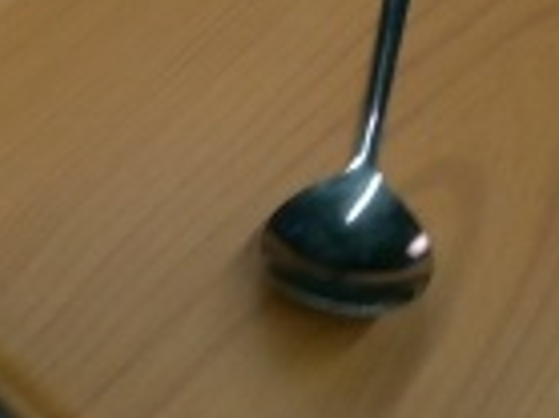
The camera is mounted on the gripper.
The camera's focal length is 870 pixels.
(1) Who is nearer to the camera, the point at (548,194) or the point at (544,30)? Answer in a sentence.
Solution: Pretty sure it's the point at (548,194).
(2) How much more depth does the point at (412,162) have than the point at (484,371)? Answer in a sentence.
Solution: It's 3.0 cm farther away.
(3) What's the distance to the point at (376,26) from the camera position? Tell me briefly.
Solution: Close to 24.8 cm.
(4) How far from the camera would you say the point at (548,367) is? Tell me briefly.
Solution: Somewhere near 19.3 cm.
